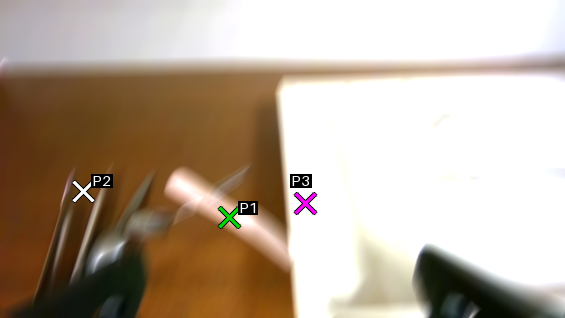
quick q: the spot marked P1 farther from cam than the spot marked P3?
Yes
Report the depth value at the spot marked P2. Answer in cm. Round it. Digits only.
33
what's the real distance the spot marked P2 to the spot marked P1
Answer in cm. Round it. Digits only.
18
